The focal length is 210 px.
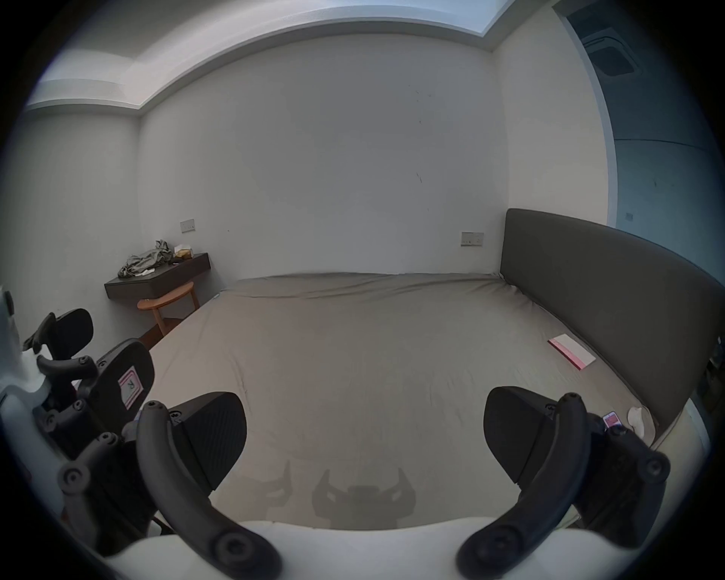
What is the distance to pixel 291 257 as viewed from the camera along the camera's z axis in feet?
4.75

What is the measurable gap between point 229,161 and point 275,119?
446 mm

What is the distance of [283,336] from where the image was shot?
2.695 ft

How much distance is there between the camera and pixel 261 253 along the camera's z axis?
4.729 feet

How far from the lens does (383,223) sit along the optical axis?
4.408 ft

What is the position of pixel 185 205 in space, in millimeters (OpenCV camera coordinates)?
(-1451, -698, 1285)

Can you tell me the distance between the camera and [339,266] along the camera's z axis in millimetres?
1463

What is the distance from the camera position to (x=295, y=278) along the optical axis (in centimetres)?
143.1

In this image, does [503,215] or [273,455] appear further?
[503,215]

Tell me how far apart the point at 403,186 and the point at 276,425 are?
1365 millimetres

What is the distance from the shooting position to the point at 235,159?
1173 millimetres

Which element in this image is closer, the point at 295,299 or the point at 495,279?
the point at 295,299

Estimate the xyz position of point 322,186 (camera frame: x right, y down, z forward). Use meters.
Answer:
(-0.254, -0.666, 1.259)

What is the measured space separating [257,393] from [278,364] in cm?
13.5

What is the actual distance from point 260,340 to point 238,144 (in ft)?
4.46

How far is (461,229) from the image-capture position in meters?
1.33

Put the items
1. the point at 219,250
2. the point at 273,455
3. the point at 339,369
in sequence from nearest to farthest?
the point at 273,455 → the point at 339,369 → the point at 219,250

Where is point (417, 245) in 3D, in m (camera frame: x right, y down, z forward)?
(0.371, -0.303, 1.389)

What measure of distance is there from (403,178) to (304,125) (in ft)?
2.40

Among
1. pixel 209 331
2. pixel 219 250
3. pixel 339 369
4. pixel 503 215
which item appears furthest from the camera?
pixel 219 250

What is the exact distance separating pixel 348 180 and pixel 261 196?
23.73 inches

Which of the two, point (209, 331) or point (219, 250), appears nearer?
point (209, 331)

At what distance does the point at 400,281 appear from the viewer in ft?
4.36
